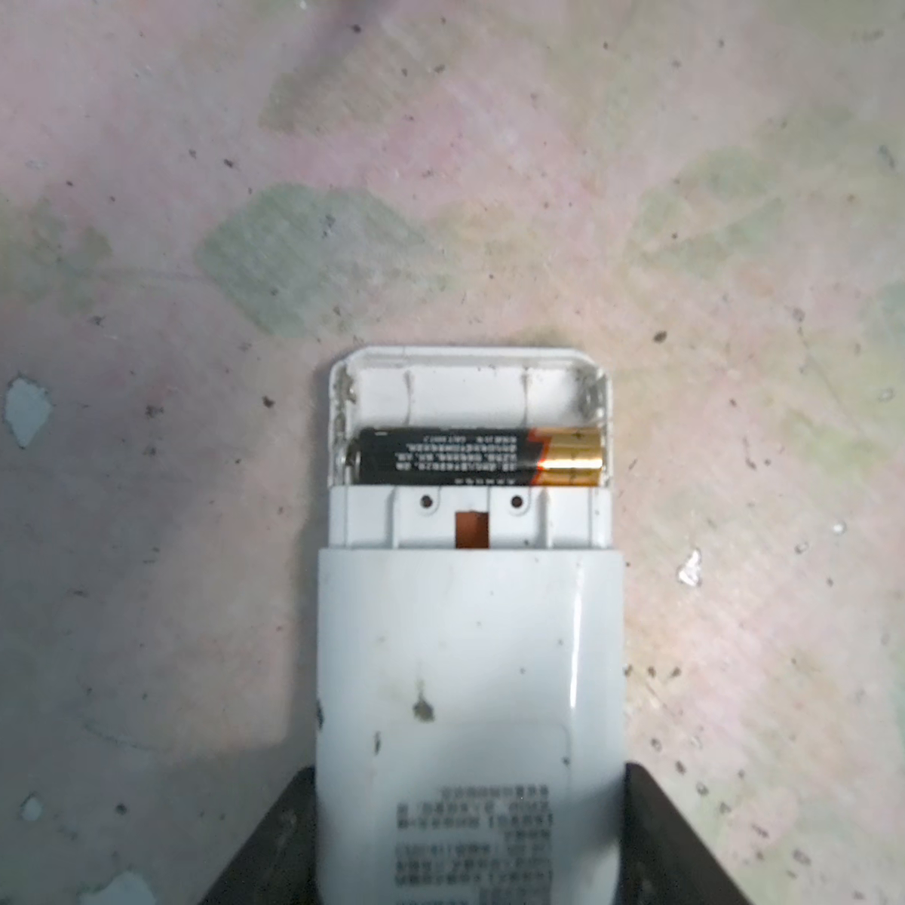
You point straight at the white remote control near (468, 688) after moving 0.1 centimetres right and 2.3 centimetres up.
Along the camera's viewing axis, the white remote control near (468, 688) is 8.4 centimetres out.
